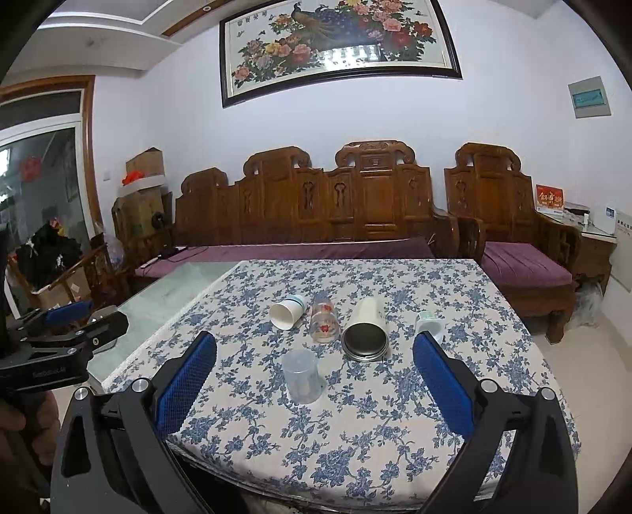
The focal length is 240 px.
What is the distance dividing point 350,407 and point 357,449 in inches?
3.24

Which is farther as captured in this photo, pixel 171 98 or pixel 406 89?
pixel 171 98

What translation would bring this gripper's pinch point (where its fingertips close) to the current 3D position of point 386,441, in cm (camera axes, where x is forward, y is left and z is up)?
(14.8, -10.3, -21.9)

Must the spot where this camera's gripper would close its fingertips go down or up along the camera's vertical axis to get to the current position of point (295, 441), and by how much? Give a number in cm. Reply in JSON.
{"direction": "down", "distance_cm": 22.7}

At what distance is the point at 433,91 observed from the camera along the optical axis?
1.174 meters

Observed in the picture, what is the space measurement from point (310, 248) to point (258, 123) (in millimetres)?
1055

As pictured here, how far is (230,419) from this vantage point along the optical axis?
0.337 m

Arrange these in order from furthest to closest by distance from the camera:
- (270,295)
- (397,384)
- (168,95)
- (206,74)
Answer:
(168,95) → (206,74) → (270,295) → (397,384)

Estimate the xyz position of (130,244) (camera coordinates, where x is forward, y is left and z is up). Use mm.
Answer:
(1567, 1511, 184)

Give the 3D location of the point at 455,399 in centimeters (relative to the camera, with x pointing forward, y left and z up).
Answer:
(6.9, -5.2, -4.9)

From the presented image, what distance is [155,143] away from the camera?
188.5 centimetres

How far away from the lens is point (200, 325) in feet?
2.018

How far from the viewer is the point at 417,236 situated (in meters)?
1.447

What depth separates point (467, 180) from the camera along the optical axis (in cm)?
128.5

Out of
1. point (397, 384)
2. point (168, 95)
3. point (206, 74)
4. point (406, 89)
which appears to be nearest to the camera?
point (397, 384)

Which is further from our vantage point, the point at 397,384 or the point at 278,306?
the point at 278,306

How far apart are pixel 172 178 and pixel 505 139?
2834 mm

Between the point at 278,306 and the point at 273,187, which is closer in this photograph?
the point at 278,306

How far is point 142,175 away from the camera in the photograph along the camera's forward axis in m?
1.718

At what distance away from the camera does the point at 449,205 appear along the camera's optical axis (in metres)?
1.369

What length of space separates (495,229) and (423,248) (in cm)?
59.3

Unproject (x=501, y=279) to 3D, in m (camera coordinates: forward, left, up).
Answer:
(0.835, -0.821, -0.057)

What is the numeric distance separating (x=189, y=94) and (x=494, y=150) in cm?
252.9

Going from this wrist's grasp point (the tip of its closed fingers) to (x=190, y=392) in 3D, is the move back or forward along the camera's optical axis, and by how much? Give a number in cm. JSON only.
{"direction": "back", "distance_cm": 4.6}

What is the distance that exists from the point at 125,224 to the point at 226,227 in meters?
0.983

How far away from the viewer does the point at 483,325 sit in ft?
1.533

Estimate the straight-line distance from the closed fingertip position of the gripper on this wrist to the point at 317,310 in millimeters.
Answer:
415
